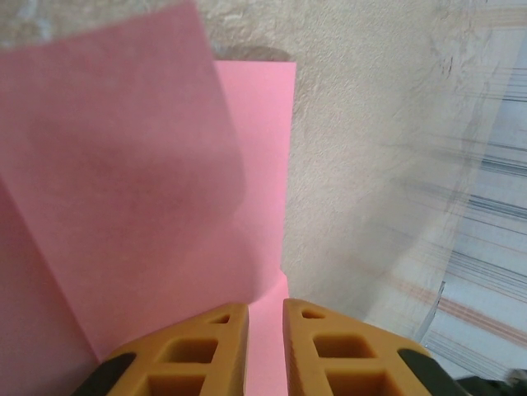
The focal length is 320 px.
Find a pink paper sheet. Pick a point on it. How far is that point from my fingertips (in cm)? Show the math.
Where the fingertips would meet: pixel (262, 313), depth ~ 9.4 cm
Pink paper sheet: pixel (151, 208), depth ~ 6.4 cm
Forward = object depth - fingertip depth = 6.4 - 9.4 = -3.0 cm
Right of the fingertips ~ -2.2 cm
Down from the fingertips ~ -3.2 cm
Total distance = sqrt(forward**2 + right**2 + down**2) = sqrt((-3.0)**2 + (-2.2)**2 + (-3.2)**2) = 4.9 cm
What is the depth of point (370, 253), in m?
0.185
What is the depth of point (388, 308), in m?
0.272
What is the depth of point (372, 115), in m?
0.130
